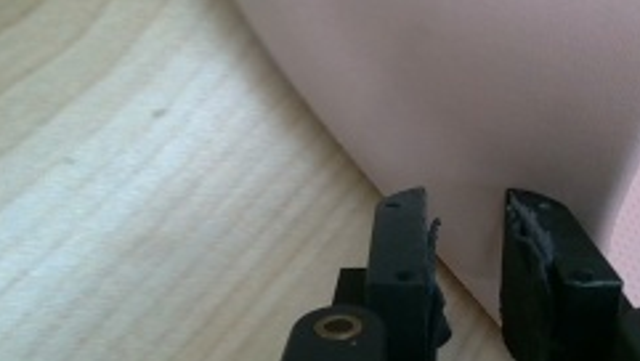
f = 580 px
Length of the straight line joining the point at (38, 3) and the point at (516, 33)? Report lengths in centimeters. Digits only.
10.0
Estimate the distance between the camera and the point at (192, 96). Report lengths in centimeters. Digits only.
13.1
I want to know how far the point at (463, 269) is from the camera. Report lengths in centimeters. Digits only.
11.2
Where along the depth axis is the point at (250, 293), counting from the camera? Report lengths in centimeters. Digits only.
12.2
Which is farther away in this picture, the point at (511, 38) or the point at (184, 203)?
point at (184, 203)
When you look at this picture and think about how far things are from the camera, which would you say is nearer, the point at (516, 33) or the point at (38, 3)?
point at (516, 33)
